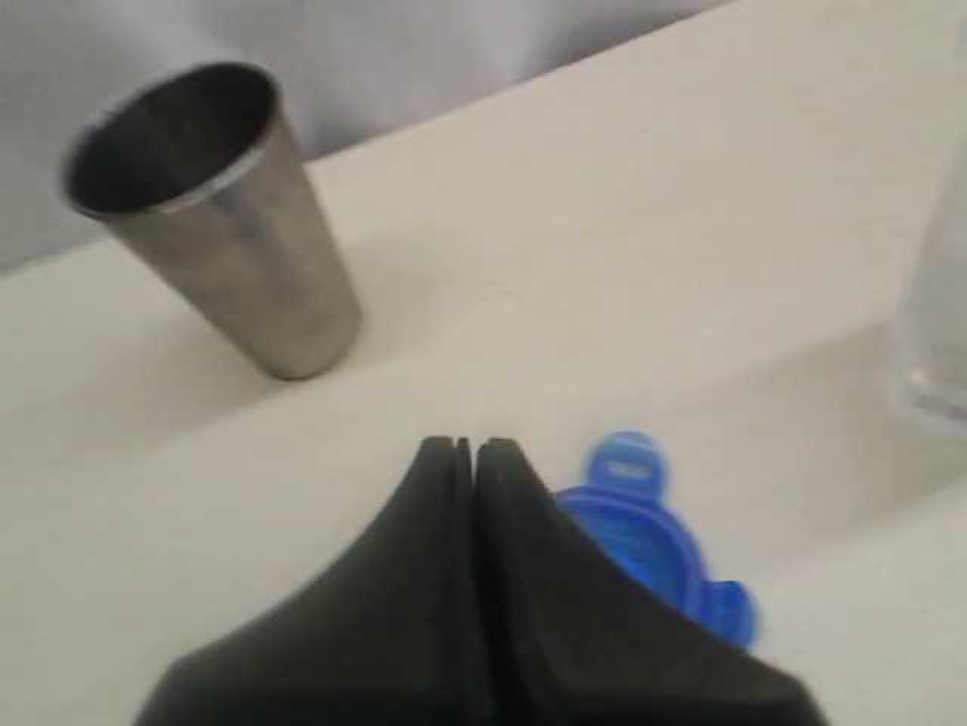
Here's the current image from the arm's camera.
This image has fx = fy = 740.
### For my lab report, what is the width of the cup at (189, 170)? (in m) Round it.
0.08

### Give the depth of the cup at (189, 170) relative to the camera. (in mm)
343

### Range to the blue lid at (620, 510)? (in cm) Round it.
30

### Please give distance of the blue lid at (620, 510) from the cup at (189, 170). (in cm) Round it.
24

